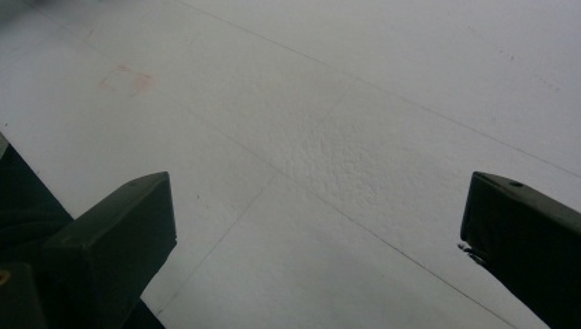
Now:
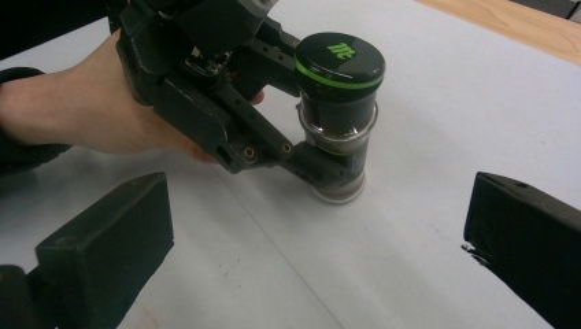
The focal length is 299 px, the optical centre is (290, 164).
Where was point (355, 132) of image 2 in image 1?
out of view
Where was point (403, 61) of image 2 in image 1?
out of view
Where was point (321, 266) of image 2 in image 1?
[257, 22]
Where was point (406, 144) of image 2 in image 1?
out of view
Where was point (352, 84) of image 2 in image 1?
out of view
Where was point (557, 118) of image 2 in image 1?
out of view
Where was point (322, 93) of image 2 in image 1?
out of view
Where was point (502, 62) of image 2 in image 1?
out of view
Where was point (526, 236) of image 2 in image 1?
on the gripper
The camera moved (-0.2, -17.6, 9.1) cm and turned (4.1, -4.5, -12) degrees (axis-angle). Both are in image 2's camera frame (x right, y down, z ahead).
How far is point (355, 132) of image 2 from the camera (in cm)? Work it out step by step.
Same point in image 1: out of view, so can't triangulate
Estimated depth ≈ 14.8 cm
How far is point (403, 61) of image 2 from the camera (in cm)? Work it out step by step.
Same point in image 1: out of view, so can't triangulate
Estimated depth ≈ 28.7 cm
